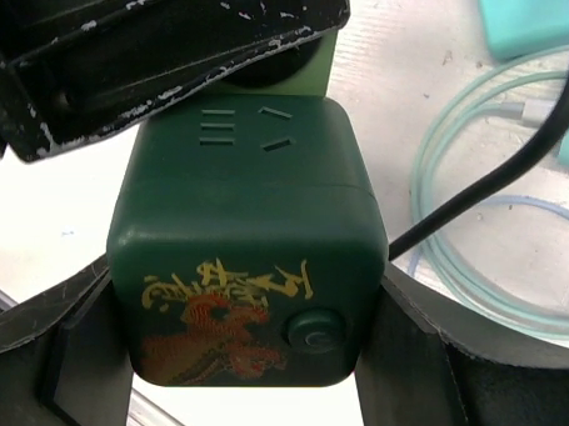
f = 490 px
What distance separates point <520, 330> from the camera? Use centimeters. 23.6 centimeters
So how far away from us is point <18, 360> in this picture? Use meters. 0.066 meters
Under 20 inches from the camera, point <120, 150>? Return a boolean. True
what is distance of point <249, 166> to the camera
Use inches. 4.2 inches
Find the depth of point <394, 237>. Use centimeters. 26.2 centimeters
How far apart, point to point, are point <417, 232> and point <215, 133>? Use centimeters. 16.1 centimeters
